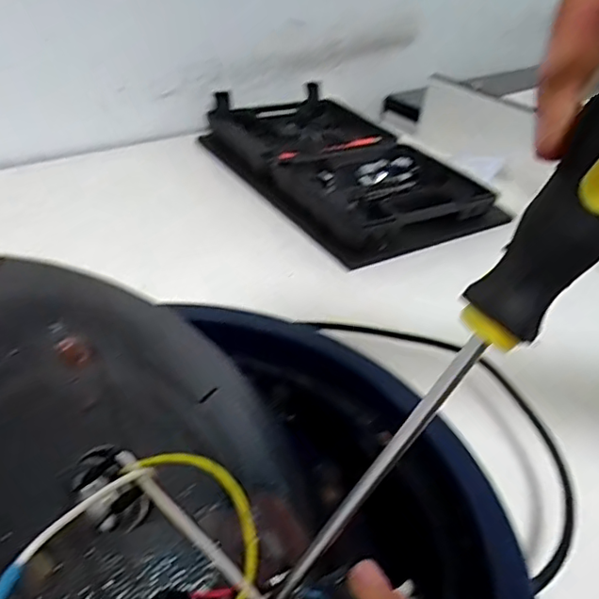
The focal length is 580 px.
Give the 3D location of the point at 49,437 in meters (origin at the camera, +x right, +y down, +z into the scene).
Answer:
(-0.090, 0.050, 0.209)

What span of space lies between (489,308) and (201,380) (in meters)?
0.169

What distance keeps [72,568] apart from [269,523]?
95 millimetres

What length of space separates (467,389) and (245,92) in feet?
1.878

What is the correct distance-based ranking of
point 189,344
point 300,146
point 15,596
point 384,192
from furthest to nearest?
point 300,146, point 384,192, point 189,344, point 15,596

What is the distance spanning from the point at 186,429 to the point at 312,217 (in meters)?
0.387

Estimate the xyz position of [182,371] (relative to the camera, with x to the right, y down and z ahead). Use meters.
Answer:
(-0.057, 0.035, 0.281)

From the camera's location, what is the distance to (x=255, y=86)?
32.93 inches

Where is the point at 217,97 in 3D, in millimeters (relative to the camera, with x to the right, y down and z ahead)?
(-110, -269, 769)

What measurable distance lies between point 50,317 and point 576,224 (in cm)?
20.2

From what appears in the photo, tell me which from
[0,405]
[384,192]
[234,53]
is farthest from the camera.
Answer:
[234,53]

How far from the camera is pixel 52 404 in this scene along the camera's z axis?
8.60 inches

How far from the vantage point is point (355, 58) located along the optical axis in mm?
1007

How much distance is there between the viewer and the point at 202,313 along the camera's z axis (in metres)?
0.348

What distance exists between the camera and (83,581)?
0.597 feet

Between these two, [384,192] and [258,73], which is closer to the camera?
[384,192]

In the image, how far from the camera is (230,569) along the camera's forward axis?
184mm

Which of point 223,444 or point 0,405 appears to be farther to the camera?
point 223,444

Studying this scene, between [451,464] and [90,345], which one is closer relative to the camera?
[90,345]

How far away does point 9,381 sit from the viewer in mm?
214

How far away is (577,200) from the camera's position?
0.483 ft

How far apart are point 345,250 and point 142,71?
0.438m

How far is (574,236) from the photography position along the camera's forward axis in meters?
0.150
